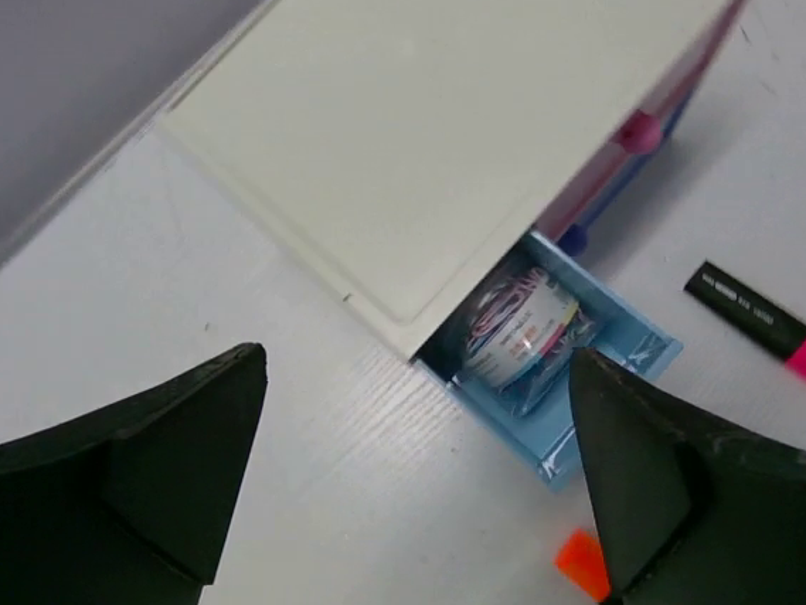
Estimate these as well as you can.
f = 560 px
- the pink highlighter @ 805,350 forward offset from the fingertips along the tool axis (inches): 4.1
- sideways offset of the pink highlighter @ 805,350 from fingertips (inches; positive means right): 8.9
